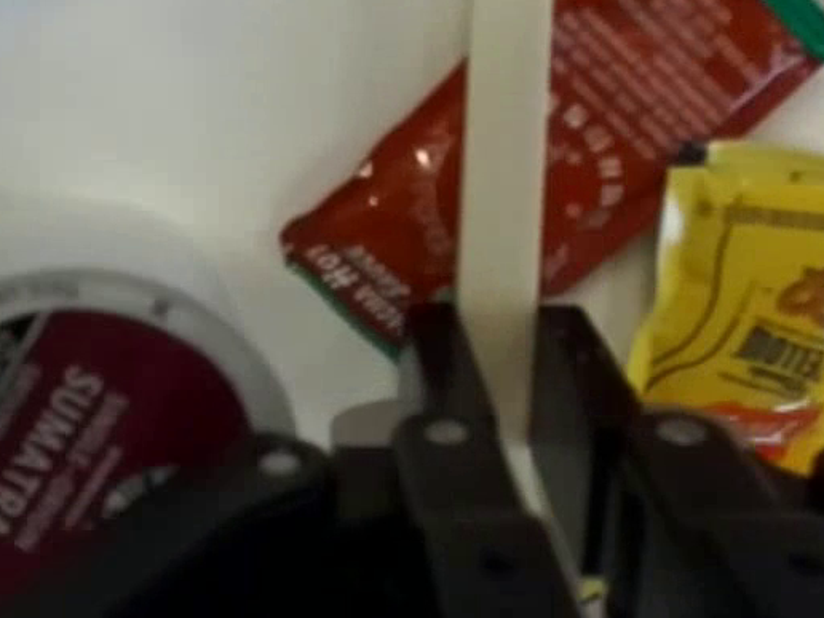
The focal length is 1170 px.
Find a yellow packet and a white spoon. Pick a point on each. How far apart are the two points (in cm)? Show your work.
Yellow packet: pixel (789, 288), depth: about 16.2 cm
White spoon: pixel (515, 26), depth: about 15.3 cm
Offset in the image plane: about 5.3 cm
Depth offset = 16.2 - 15.3 = 0.9 cm
Total distance = sqrt(offset in the image plane^2 + depth offset^2) = sqrt(5.3^2 + 0.9^2) = 5.4 cm
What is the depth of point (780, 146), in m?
0.168
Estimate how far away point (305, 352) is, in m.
0.177
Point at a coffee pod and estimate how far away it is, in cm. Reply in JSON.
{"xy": [63, 441], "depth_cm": 13.0}
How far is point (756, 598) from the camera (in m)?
0.093
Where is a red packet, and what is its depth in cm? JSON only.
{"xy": [653, 50], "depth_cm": 15.9}
